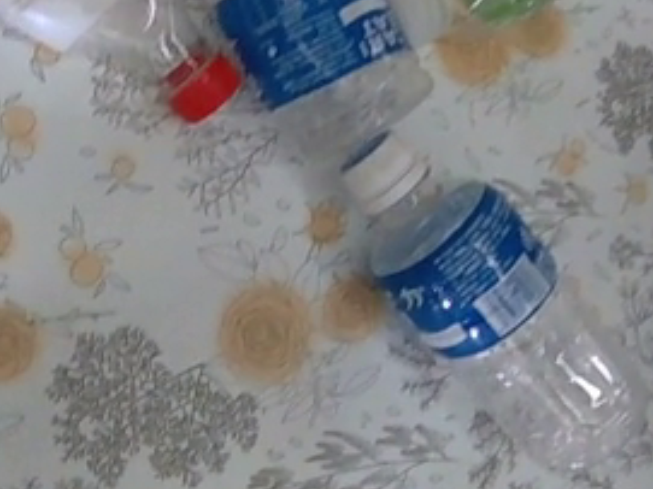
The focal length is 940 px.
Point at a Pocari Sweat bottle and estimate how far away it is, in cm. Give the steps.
Location: (456, 261)
Opposite edges: (431, 348), (550, 251)
Span in pixels = sqrt((550 - 431)^2 + (348 - 251)^2) = 154 px
Actual span ≈ 6.2 cm
Depth = focal length * actual span / span in pixels = 940 * 6.2 / 154 = 37.8 cm
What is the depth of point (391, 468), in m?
0.41
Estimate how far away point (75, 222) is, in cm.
35.9
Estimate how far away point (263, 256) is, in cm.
39.0
